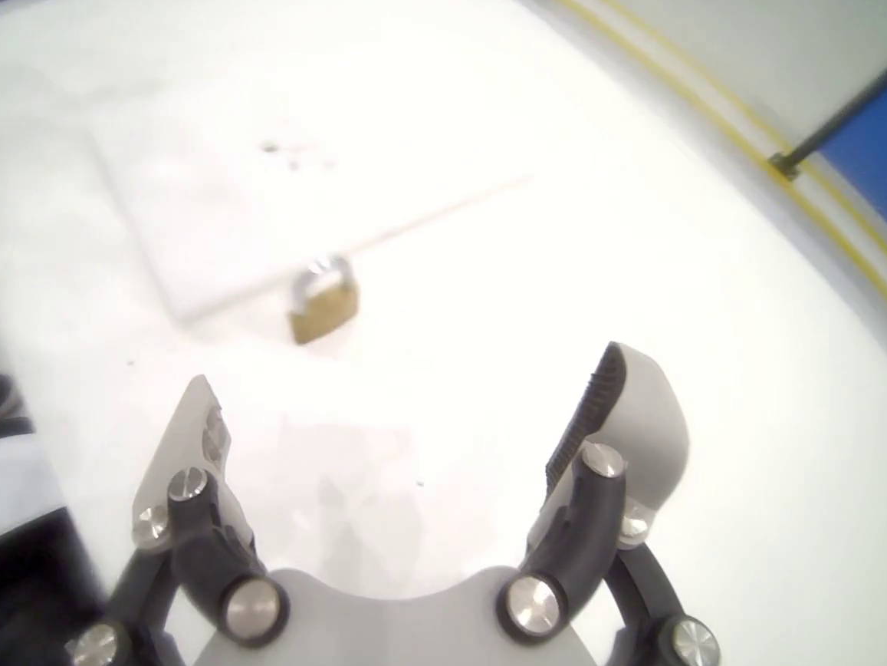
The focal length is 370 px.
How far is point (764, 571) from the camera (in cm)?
21.8
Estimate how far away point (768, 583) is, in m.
0.22
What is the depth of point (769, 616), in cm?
20.9
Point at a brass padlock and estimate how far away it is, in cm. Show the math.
Pixel: (324, 293)
Edges: (292, 308), (356, 286)
Span in pixels = sqrt((356 - 292)^2 + (308 - 286)^2) = 68 px
Actual span: about 3.9 cm
Distance from the camera = focal length * actual span / span in pixels = 370 * 3.9 / 68 = 21.2 cm
